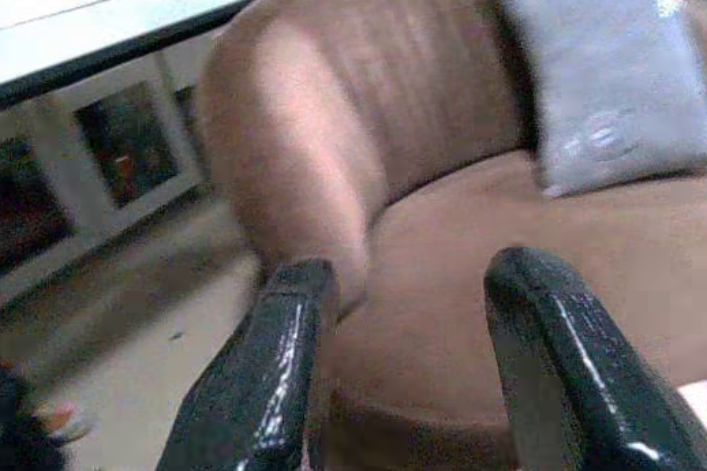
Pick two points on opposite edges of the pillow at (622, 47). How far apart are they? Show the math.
True size: about 23.3 cm
Edge pixels: (532, 70), (691, 30)
Size in the image = sqrt((691 - 532)^2 + (70 - 30)^2) = 164 px
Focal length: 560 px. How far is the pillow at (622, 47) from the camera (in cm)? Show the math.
Distance from the camera = focal length * true size / size in the image = 560 * 23.3 / 164 = 79.6 cm
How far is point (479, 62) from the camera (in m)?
0.951
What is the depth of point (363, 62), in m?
0.874
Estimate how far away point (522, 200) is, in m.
0.854
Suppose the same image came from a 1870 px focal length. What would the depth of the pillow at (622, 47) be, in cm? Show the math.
Distance from the camera = focal length * true size / size in the image = 1870 * 23.3 / 164 = 265.7 cm
